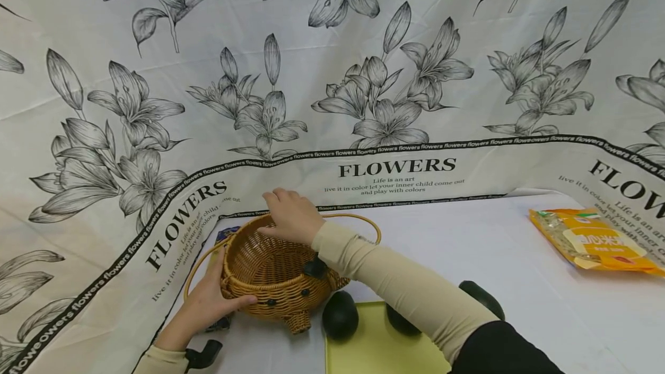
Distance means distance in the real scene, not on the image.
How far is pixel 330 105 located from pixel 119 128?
1.349 ft

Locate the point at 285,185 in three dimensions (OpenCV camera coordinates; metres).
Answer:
(-0.130, -0.006, 0.708)

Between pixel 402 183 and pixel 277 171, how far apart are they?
0.34 m

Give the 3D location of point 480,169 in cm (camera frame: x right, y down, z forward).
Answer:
(38.8, -5.2, 68.7)

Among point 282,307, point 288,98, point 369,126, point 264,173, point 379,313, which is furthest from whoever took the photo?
point 264,173

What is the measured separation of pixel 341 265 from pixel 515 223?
53.6 cm

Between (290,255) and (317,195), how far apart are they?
0.21 m

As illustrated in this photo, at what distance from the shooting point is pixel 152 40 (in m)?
0.45

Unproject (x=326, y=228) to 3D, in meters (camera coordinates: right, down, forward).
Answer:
(-0.009, 0.067, 0.368)

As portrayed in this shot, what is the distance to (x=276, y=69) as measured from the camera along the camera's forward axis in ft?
1.70

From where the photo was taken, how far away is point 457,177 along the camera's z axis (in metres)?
0.71

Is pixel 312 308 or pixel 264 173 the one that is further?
pixel 264 173

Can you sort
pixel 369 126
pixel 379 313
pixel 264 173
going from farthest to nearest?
pixel 264 173, pixel 369 126, pixel 379 313

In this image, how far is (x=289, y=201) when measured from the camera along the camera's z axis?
42.9 centimetres

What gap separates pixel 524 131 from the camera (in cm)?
61.5

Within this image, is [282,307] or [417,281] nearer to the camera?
[417,281]

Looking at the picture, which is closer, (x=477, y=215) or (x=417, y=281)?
(x=417, y=281)

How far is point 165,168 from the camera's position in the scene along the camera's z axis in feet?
1.90

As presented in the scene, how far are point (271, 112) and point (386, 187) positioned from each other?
0.38 meters

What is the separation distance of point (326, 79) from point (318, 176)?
278mm

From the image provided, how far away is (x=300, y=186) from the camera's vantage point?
723mm

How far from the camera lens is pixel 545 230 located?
1.983ft

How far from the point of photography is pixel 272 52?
0.50 m
